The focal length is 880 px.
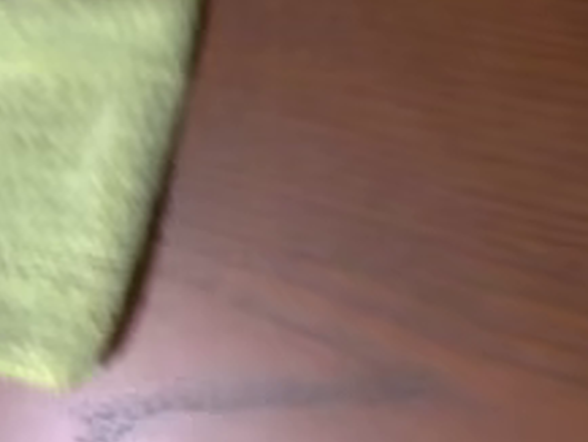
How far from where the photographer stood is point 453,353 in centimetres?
26.9

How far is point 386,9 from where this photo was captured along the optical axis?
27.2 cm

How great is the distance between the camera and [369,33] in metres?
0.27

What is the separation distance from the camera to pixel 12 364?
29.8cm

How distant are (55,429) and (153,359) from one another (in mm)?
43

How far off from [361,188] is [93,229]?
89 mm

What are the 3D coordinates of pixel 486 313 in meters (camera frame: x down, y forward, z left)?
(0.028, 0.267, -0.057)

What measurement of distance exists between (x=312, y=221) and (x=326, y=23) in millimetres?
62

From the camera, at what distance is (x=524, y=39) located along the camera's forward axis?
264 millimetres

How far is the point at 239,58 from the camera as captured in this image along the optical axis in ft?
0.92

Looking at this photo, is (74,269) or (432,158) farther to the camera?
(74,269)

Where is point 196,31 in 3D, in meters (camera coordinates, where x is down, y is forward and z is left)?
(-0.061, 0.284, 0.032)

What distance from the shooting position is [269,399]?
281 mm

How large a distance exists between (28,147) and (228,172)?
2.74 inches

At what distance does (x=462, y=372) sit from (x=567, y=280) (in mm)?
42

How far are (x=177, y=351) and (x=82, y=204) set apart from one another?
0.06 meters

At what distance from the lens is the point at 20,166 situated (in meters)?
0.29

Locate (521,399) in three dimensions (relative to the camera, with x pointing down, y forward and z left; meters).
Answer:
(0.053, 0.266, -0.068)

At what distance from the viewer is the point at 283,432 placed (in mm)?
280
